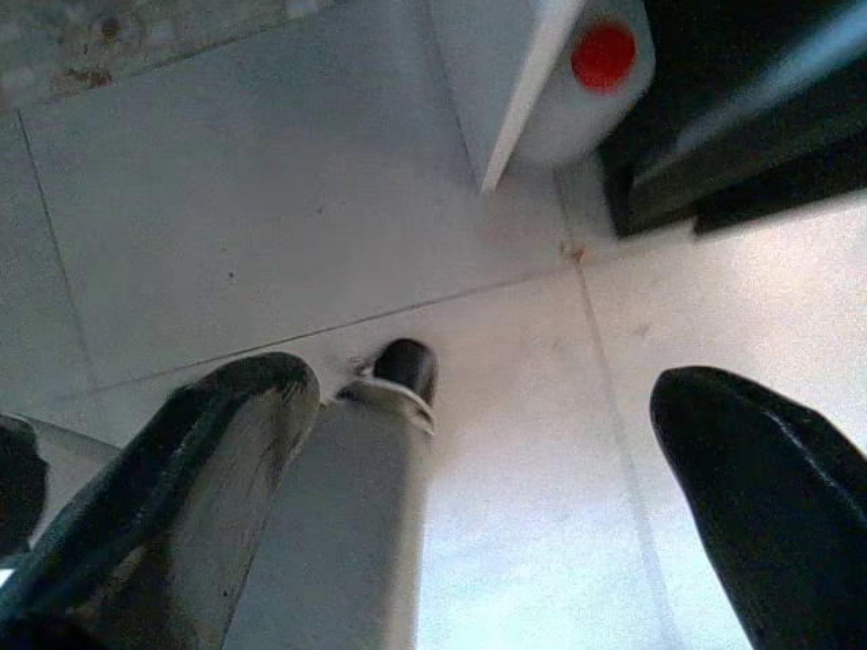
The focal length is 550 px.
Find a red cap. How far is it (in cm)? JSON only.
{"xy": [595, 67], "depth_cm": 41.2}
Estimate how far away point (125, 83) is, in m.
0.652
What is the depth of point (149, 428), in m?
0.070
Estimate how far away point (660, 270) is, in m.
0.636
